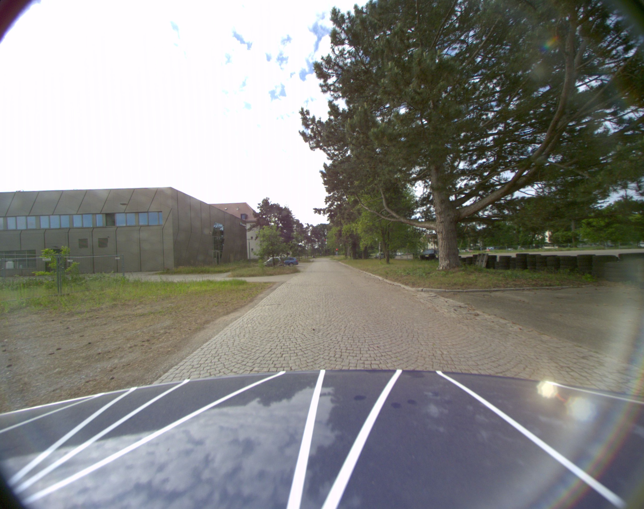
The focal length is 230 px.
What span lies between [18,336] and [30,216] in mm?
35463

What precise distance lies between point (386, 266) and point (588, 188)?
46.0ft

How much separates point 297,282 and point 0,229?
3897 centimetres

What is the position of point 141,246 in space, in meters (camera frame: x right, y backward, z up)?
(-21.43, -26.64, 1.24)

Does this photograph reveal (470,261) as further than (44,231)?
No

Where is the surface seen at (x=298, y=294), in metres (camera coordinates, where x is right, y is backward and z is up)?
(-1.07, -9.77, -1.62)

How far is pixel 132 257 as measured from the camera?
2661 centimetres

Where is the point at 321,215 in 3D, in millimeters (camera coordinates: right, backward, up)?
(-388, -41056, 7568)

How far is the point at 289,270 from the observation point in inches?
866

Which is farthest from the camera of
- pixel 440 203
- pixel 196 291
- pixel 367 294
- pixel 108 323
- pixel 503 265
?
pixel 503 265

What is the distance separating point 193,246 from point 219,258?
823 cm

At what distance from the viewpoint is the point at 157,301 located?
30.8 ft

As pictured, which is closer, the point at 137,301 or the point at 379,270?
the point at 137,301

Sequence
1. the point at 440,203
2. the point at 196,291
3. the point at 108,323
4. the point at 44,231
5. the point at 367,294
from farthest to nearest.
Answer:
the point at 44,231
the point at 440,203
the point at 196,291
the point at 367,294
the point at 108,323

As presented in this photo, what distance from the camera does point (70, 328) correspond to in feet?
18.8

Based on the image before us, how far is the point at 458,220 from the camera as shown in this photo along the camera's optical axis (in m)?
11.5

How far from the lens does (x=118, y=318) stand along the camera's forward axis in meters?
6.59

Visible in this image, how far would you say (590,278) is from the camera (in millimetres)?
9136

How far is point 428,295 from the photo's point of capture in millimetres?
8484

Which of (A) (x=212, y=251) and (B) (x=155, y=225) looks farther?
(A) (x=212, y=251)

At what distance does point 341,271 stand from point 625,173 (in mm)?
17481

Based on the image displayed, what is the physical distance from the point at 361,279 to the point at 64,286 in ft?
52.9

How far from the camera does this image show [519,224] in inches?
358
